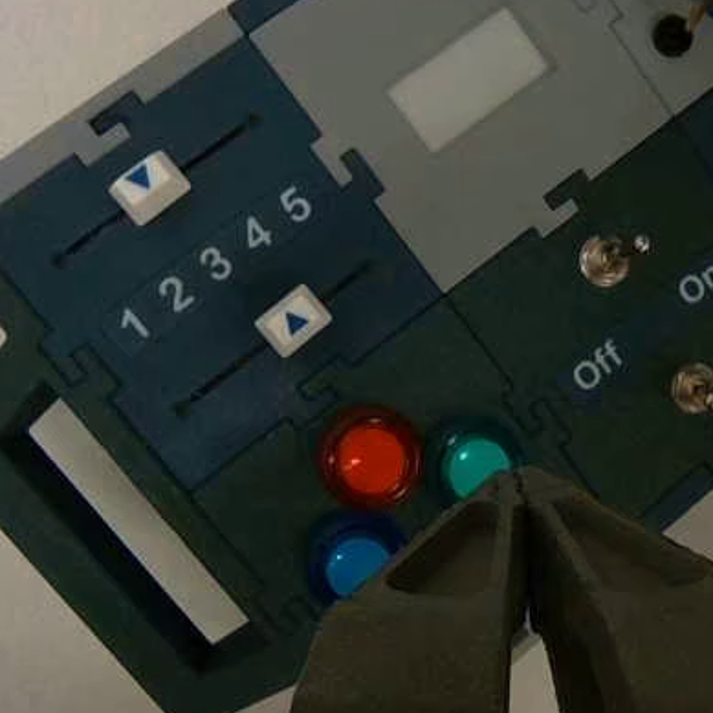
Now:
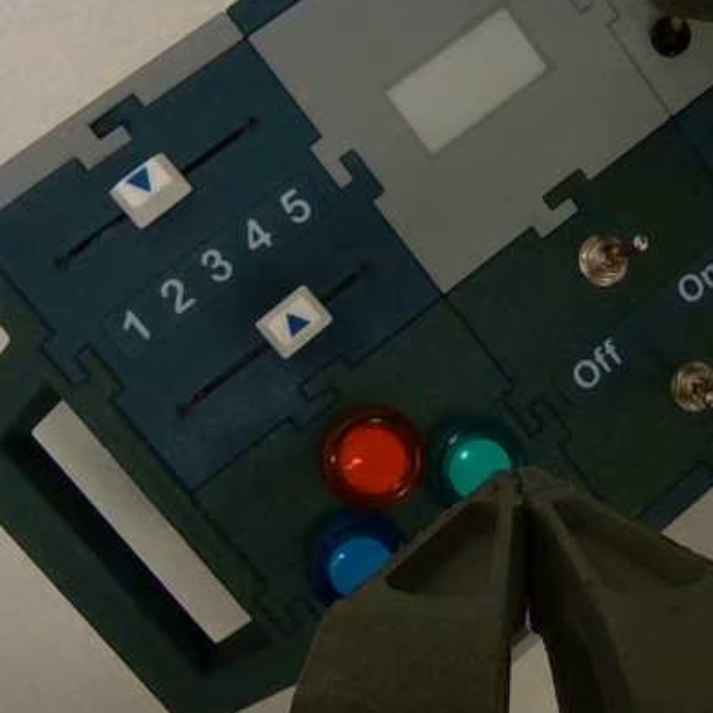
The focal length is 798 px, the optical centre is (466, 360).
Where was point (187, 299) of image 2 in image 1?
[186, 298]
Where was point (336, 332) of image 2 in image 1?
[336, 332]
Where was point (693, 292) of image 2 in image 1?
[694, 293]
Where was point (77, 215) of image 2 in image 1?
[76, 212]
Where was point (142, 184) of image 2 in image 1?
[141, 181]
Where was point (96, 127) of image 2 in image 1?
[95, 124]
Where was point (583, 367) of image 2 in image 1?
[584, 368]
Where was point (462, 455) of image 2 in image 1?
[462, 455]
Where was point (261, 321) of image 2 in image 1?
[260, 320]
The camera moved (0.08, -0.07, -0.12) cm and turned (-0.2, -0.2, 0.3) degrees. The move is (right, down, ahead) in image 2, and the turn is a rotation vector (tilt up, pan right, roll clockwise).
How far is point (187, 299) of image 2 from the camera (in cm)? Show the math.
In image 1: (186, 298)
Lens distortion: small
With the camera's turn undone = (186, 298) rotated by (0.2, 0.2, -0.3) degrees = (189, 297)
Shift in x = 189 - 187 = 2 px, too small to triangulate
Depth by eye ≈ 24.0 cm
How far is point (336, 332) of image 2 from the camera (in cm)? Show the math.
In image 1: (336, 332)
Lens distortion: small
With the camera's turn undone = (336, 332) rotated by (0.2, 0.2, -0.3) degrees = (339, 330)
Shift in x = 339 - 336 = 3 px, too small to triangulate
Depth by eye ≈ 24.9 cm
